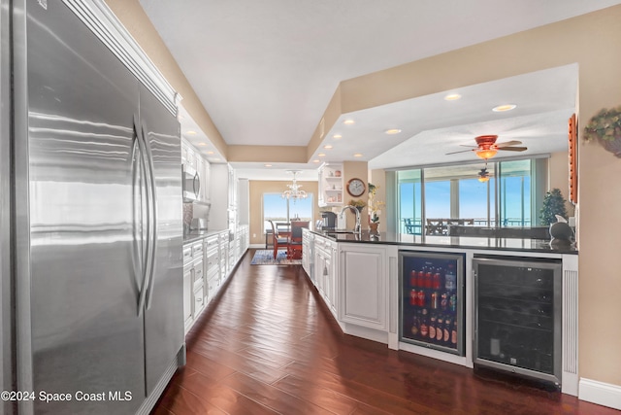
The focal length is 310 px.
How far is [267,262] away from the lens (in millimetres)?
7270

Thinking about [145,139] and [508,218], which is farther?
[508,218]

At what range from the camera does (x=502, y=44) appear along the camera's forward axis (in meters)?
2.26

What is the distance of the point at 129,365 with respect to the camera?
1.48m

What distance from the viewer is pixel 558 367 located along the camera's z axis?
207 cm

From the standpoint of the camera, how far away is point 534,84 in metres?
2.32

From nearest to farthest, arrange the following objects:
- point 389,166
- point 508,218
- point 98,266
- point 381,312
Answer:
point 98,266 → point 381,312 → point 508,218 → point 389,166

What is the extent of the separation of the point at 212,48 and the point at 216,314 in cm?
276

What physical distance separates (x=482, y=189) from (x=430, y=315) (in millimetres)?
6014

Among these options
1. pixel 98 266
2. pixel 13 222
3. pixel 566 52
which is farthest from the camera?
pixel 566 52

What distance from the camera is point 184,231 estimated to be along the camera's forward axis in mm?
4016

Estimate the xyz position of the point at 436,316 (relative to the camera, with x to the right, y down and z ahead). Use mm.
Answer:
(1045, 904, 2598)

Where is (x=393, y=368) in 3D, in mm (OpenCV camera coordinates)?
(626, 1215, 2355)

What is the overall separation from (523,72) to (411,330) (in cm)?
215

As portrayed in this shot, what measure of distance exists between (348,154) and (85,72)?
4.19 metres

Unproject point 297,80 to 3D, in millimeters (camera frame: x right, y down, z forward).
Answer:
(-130, -1262, 3102)

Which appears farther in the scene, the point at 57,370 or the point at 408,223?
the point at 408,223

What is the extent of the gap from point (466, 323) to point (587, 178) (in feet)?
4.22

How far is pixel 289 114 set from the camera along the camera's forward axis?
421 cm

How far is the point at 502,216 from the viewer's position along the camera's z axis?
7246 millimetres

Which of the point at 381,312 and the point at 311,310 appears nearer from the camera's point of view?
the point at 381,312

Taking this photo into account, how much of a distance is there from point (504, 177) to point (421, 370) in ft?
20.9

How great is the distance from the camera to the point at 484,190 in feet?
24.7
